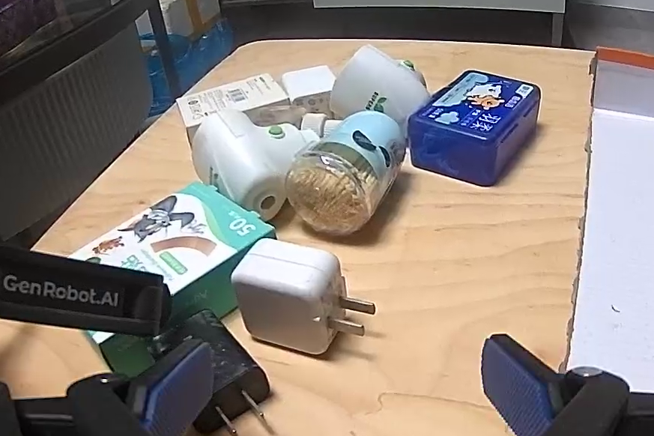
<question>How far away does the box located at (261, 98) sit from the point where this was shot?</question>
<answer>0.384 m.</answer>
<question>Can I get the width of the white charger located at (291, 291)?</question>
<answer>0.053 m.</answer>
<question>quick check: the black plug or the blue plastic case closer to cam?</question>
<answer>The black plug.</answer>
